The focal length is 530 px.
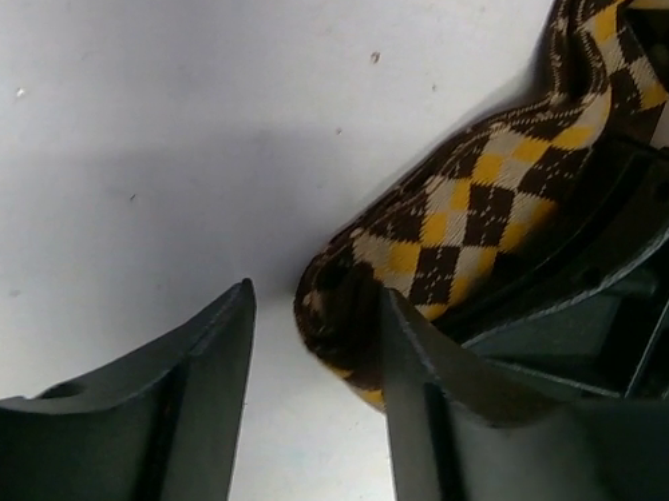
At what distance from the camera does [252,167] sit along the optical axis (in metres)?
0.142

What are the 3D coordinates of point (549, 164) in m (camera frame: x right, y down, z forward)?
(0.074, -0.030, 0.179)

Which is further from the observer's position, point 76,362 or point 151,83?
point 76,362

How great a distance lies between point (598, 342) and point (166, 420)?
6.15 inches

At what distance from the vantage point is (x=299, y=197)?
0.507ft

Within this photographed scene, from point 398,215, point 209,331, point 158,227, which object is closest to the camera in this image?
point 209,331

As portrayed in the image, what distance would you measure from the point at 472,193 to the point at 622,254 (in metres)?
0.049

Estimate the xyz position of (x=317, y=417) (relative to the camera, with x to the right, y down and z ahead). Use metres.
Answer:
(-0.007, 0.066, 0.208)

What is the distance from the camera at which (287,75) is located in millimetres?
135

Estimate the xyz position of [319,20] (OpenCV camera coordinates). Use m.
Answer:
(-0.004, -0.059, 0.132)

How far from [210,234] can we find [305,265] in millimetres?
35

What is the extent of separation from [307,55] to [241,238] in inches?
2.12

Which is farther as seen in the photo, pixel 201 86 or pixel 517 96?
pixel 517 96

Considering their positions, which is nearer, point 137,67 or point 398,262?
point 137,67

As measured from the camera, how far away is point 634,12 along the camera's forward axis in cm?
16.7

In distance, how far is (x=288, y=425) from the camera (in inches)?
7.90

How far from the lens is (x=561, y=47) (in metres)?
0.171

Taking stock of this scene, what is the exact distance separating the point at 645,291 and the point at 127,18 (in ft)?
0.541

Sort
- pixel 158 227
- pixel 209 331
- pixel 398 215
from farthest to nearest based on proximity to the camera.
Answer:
pixel 398 215 > pixel 158 227 > pixel 209 331

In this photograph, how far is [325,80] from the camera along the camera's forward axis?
141 mm

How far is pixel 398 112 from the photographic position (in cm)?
15.8

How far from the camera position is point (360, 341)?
176mm

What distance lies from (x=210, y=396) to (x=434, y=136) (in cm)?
11.2
